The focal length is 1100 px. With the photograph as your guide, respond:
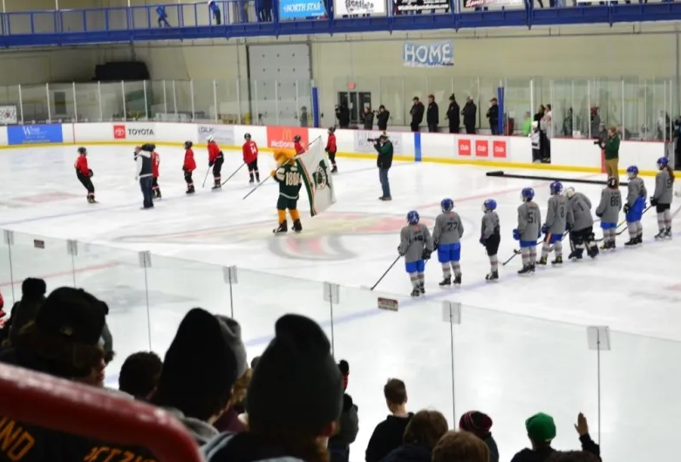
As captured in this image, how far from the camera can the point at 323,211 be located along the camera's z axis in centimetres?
1955

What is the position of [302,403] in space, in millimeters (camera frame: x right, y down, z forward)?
(-82, 367, 2340)

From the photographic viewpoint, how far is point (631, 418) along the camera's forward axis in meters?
7.13

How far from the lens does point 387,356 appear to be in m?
8.67

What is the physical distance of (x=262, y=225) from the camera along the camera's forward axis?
67.0 feet

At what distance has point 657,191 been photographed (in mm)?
17351

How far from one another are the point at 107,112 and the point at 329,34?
9.20 m

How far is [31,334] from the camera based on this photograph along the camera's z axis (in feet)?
11.8

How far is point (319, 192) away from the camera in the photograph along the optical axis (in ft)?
62.9

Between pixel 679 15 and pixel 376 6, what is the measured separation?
359 inches

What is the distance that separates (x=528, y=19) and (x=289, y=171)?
1104cm

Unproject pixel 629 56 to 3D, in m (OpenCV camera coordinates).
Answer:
(7.70, -4.65, 29.06)

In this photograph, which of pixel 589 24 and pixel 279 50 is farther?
pixel 279 50

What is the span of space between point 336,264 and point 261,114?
20.0 m

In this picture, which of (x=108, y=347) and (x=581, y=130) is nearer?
(x=108, y=347)

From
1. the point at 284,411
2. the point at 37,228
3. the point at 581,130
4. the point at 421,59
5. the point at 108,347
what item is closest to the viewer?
the point at 284,411

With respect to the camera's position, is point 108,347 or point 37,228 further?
point 37,228

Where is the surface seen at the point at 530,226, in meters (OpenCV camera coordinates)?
(2.64, -0.07, 15.21)

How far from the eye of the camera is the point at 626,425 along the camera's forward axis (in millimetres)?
7121

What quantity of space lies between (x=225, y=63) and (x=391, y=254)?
82.6ft

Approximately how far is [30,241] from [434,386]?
5.84 meters

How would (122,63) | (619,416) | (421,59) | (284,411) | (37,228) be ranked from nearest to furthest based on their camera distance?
(284,411)
(619,416)
(37,228)
(421,59)
(122,63)

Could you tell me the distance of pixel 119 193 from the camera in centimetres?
2537
